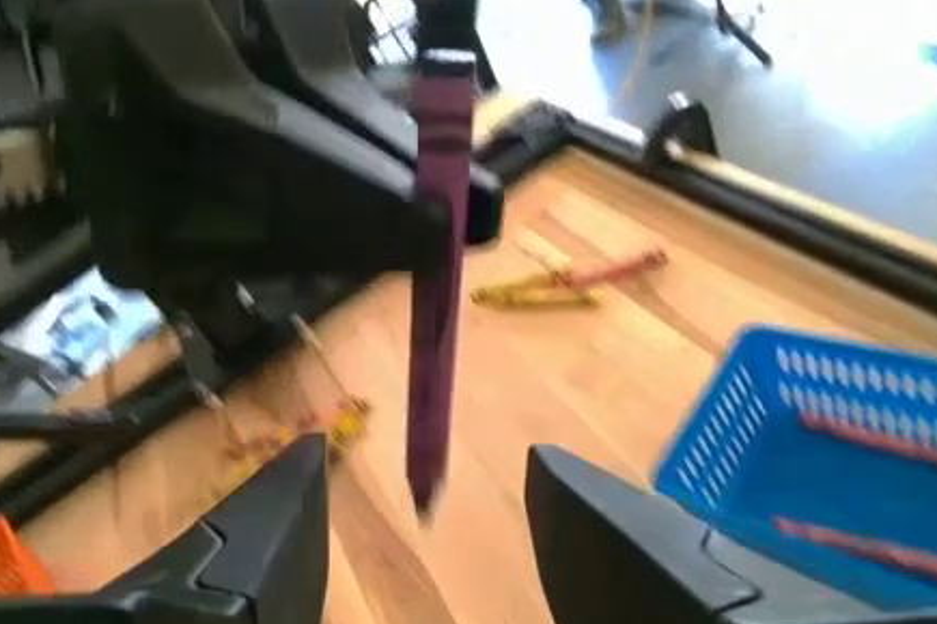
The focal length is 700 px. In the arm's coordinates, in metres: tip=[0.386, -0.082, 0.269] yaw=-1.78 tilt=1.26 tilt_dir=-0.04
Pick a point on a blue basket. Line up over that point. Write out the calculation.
Blue basket: at (884, 457)
Spot straight below the gripper: below the image
Error right in the image ≈ 0.135 m
Error up in the image ≈ 0.160 m
Image right, in the arm's axes = (cos(yaw), sin(yaw)) = (cos(-1.78), sin(-1.78)) = (-0.208, -0.978)
Image up, in the arm's axes = (-sin(yaw), cos(yaw)) = (0.978, -0.208)
Move = error right × image right + error up × image up = 0.135 × (-0.208, -0.978) + 0.160 × (0.978, -0.208) = (0.128, -0.165) m
Target = tip + move = (0.386, -0.082) + (0.128, -0.165) = (0.514, -0.247) m
Length of the move = √(0.128² + (-0.165)²) = 0.209 m
Lined up before the move (within 0.02 m)? 0.209 ≥ 0.02, so no
